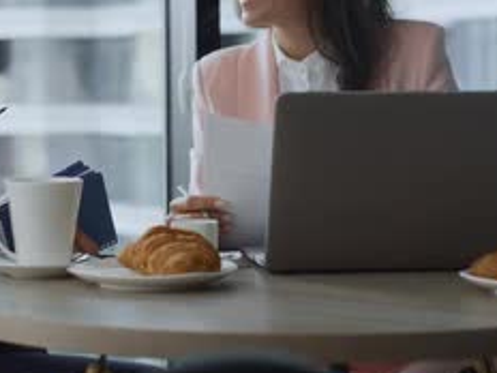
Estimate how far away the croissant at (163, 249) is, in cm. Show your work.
Edges: (118, 254), (219, 254)
Actual size: about 12.7 cm
Size in the image = 219 - 118 = 101 px
Focal length: about 1420 px
Distance from the camera = focal length * actual size / size in the image = 1420 * 12.7 / 101 = 178.6 cm
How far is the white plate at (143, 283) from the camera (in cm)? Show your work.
Edges: (68, 270), (235, 271)
Actual size: about 20.5 cm
Size in the image = sqrt((235 - 68)^2 + (271 - 270)^2) = 167 px
Distance from the camera = focal length * actual size / size in the image = 1420 * 20.5 / 167 = 174.3 cm
